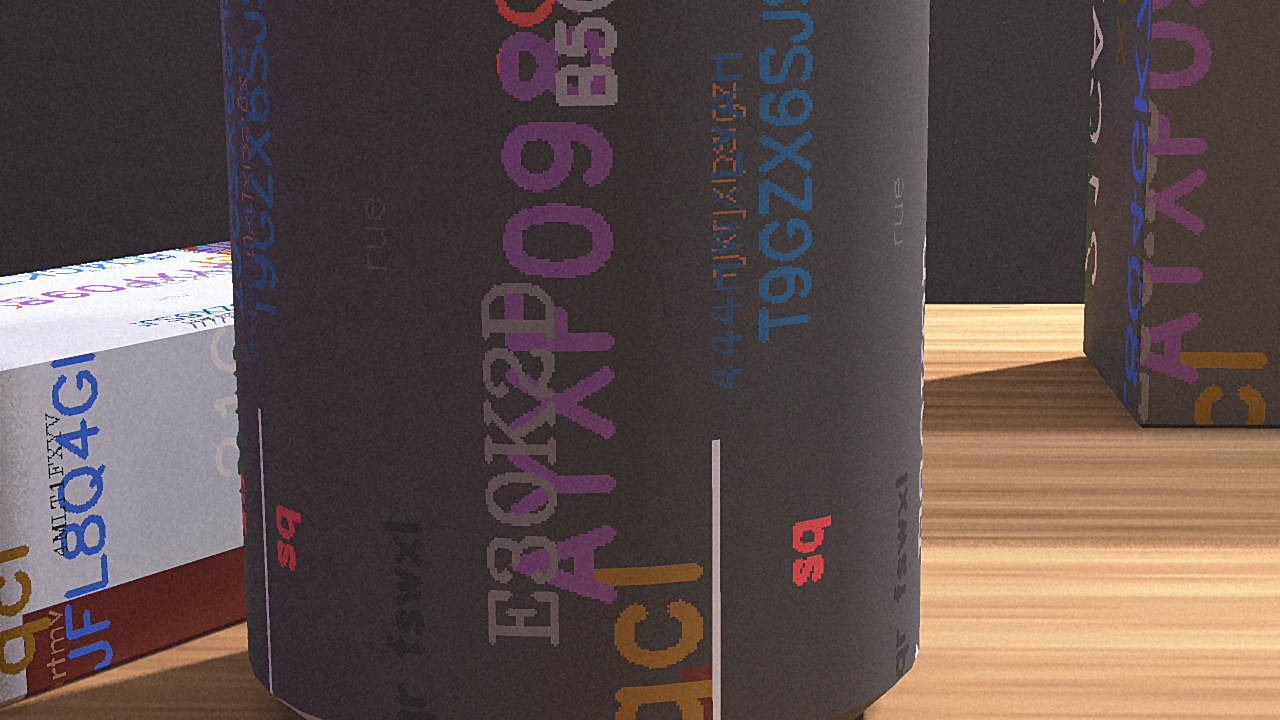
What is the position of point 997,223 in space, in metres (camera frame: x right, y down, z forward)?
(0.127, -0.048, 0.785)

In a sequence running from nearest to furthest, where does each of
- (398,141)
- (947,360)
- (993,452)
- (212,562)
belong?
(398,141)
(212,562)
(993,452)
(947,360)

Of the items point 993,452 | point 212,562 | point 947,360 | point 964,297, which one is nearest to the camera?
point 212,562

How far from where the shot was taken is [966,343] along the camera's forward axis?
44.2cm

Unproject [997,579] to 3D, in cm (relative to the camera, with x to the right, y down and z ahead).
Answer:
(4.5, 2.8, 28.0)

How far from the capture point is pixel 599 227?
19.6 centimetres

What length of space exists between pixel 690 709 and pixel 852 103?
5.8cm

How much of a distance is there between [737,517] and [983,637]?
0.211 feet

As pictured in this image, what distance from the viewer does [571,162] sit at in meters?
0.194

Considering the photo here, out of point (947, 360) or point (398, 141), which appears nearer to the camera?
point (398, 141)

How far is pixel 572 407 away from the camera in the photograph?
0.198 meters

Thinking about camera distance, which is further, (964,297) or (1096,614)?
(964,297)

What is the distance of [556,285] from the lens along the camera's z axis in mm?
197

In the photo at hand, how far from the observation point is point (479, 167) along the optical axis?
195 mm

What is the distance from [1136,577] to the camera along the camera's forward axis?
281mm

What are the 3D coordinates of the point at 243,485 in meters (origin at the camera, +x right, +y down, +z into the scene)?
(-0.041, 0.013, 0.227)

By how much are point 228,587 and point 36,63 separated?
55.1 centimetres

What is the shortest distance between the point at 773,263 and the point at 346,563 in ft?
0.162

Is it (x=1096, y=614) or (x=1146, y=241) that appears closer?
(x=1096, y=614)

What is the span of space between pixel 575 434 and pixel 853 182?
0.035m

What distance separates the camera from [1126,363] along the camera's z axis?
14.82 inches

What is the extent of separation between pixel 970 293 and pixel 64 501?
0.580 meters

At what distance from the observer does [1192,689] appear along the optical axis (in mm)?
239
